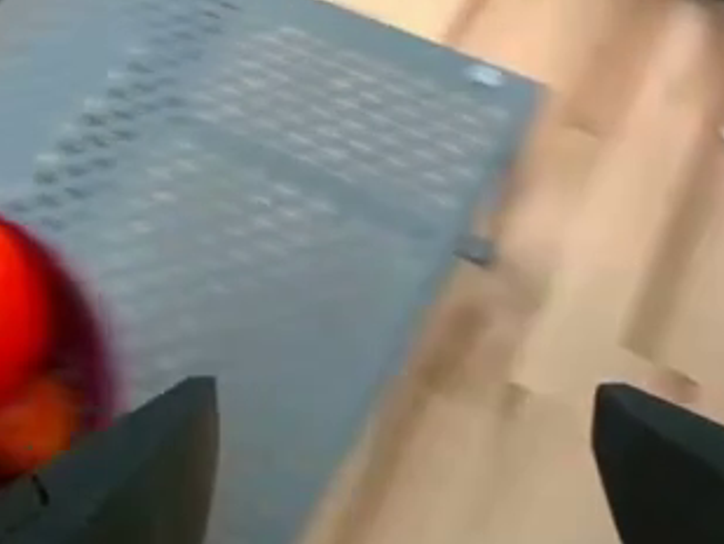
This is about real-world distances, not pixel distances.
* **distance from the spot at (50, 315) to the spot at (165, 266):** 8 centimetres
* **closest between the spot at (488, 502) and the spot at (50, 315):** the spot at (50, 315)
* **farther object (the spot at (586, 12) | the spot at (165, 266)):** the spot at (586, 12)
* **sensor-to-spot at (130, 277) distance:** 27 centimetres
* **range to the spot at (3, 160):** 30 centimetres
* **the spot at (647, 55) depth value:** 50 centimetres
